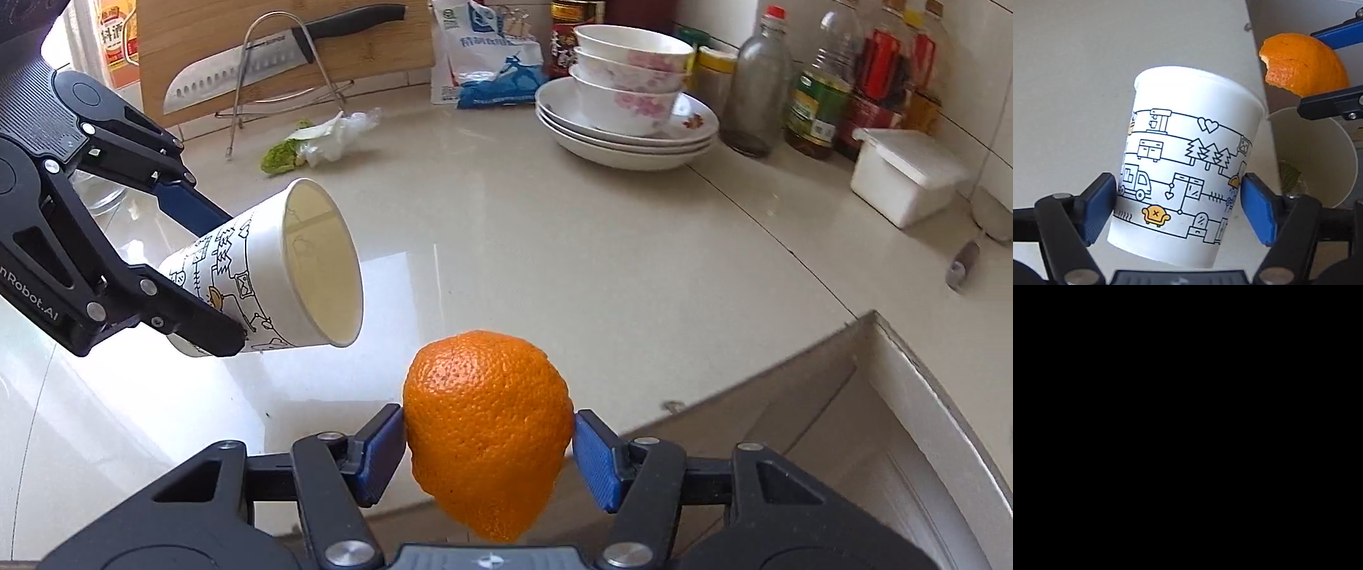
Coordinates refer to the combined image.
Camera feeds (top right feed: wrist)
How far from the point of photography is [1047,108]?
0.863 ft

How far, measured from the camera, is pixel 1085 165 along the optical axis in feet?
0.80

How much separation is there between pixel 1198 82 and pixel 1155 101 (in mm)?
19

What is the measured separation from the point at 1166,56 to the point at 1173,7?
2.68 inches

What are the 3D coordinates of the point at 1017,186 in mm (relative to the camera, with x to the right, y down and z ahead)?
(-130, 37, 231)

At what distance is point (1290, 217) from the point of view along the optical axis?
0.290 feet

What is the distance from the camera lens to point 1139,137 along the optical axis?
0.14 metres

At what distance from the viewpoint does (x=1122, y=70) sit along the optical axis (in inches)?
11.17

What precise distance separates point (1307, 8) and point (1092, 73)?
51.6cm

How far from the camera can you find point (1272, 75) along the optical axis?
7.92 inches

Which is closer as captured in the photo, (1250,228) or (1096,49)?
(1250,228)

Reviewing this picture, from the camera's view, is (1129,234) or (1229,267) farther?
(1229,267)

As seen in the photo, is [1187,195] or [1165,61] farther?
[1165,61]

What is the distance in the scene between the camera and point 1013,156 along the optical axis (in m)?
0.24

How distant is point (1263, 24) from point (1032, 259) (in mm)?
623

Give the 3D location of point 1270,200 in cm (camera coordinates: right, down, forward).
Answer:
(2.8, 2.0, 11.1)

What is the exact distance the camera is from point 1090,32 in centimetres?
30.4
